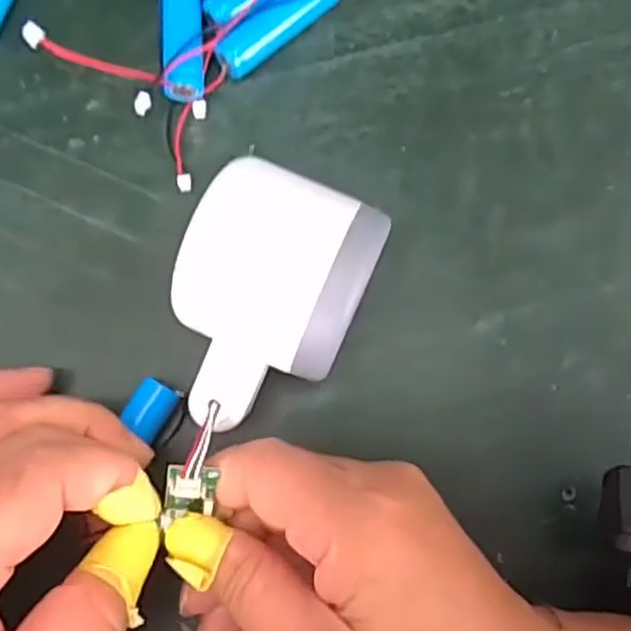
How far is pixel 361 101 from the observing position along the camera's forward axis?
27.6cm

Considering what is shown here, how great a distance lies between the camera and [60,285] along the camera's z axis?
265 mm

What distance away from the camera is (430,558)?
18.5 cm

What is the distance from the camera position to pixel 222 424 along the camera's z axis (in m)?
0.226

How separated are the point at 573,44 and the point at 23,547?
0.262 m

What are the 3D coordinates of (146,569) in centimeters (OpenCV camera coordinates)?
(-4.9, 7.4, 20.7)

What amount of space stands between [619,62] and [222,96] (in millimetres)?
156

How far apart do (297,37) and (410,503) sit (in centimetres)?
18.0

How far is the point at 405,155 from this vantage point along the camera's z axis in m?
0.273

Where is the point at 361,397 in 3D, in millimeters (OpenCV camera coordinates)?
(18, 31, 259)

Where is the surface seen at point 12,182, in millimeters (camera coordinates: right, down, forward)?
(-108, -47, 266)

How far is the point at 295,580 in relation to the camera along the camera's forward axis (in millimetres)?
198

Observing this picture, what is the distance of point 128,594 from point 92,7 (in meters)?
0.210

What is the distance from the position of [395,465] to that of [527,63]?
6.71 inches

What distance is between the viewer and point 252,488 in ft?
0.676

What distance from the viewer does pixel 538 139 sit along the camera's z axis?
0.274 metres

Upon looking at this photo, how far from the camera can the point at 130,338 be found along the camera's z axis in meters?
0.265

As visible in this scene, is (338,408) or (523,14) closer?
(338,408)

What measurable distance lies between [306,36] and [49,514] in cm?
19.5
